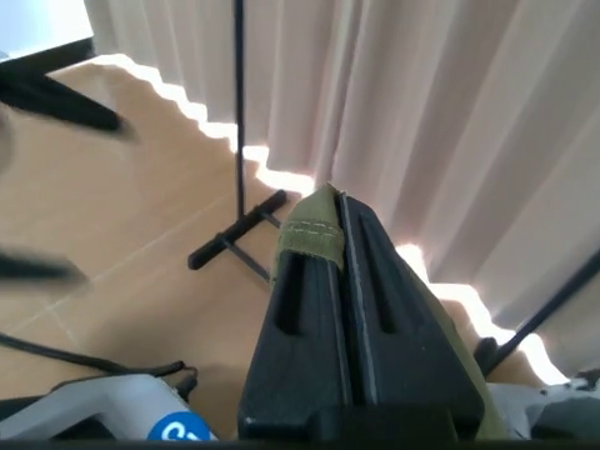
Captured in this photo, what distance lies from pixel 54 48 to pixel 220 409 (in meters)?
1.750

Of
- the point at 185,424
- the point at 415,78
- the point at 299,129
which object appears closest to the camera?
the point at 185,424

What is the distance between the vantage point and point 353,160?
1137 mm

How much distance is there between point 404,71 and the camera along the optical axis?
876 millimetres

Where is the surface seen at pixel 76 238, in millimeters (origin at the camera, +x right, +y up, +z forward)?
(-640, -38, 1158)

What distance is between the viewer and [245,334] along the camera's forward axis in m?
1.013

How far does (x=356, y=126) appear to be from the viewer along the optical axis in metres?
1.045

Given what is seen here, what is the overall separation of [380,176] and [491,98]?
1.275 ft

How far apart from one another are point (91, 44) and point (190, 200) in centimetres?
93.9

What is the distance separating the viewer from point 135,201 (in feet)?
4.098

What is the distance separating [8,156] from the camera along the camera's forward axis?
1353 mm

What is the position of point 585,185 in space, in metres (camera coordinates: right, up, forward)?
(0.562, 0.077, 0.779)

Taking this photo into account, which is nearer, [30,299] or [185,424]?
[185,424]

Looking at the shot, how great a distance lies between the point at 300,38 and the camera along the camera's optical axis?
0.978 m

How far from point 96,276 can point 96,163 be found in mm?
448

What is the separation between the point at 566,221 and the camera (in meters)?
0.852

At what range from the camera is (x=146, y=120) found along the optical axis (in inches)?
58.10

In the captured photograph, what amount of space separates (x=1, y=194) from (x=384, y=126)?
117.3 cm

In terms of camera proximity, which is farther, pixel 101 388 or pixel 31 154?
pixel 31 154

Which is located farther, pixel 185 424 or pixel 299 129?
pixel 299 129

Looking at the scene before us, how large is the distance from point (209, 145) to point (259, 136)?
188 mm

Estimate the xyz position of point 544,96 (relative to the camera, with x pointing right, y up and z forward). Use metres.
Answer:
(0.456, 0.239, 0.741)

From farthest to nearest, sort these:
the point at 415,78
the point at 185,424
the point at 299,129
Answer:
the point at 299,129, the point at 415,78, the point at 185,424
